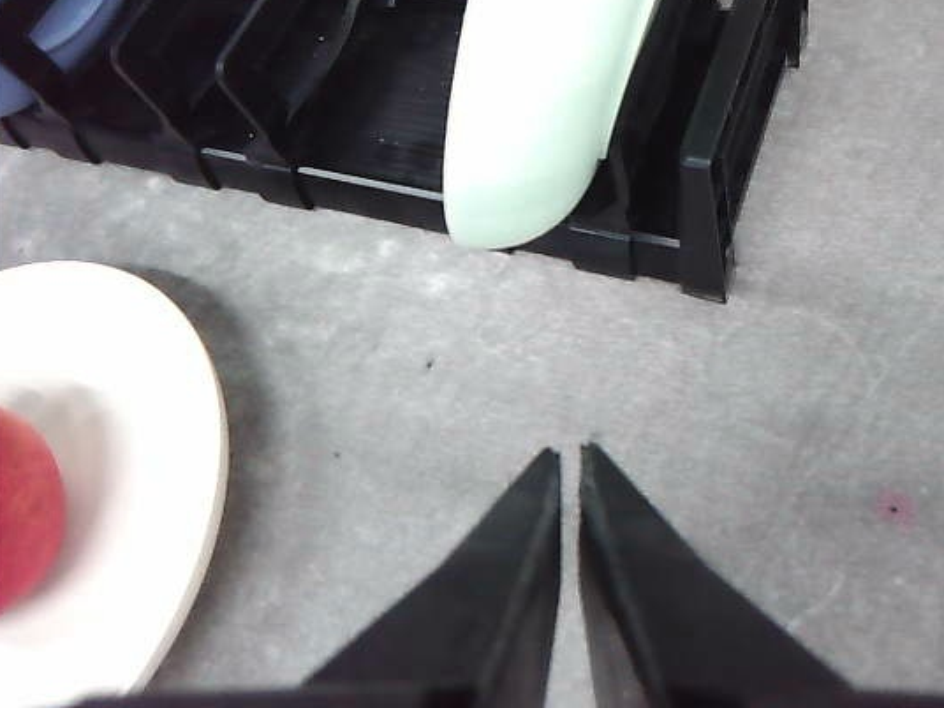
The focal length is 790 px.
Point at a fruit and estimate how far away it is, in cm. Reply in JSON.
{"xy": [27, 486], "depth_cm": 25.7}
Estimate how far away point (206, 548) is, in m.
0.253
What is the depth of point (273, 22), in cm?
28.2
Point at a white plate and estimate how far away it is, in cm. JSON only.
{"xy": [97, 360], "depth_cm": 32.0}
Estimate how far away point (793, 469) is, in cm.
24.2
